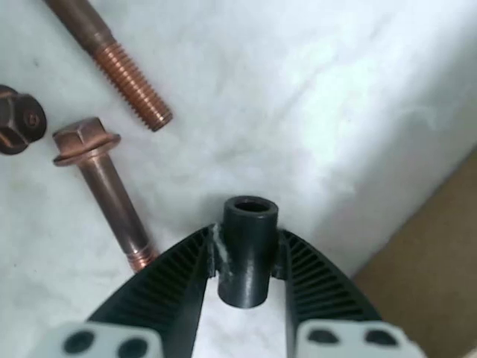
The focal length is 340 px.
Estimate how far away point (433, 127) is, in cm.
12.3
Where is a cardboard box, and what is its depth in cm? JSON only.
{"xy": [436, 253], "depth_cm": 11.6}
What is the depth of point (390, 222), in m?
0.14
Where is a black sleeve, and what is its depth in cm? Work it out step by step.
Pixel: (248, 253)
Opposite edges: (247, 196), (247, 308)
Size in the image = 308 - 196 = 112 px
Physical size ≈ 4.2 cm
Distance = focal length × physical size / size in the image = 340 × 4.2 / 112 = 12.8 cm
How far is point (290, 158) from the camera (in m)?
0.13
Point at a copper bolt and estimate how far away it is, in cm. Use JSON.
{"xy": [104, 183], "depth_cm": 12.3}
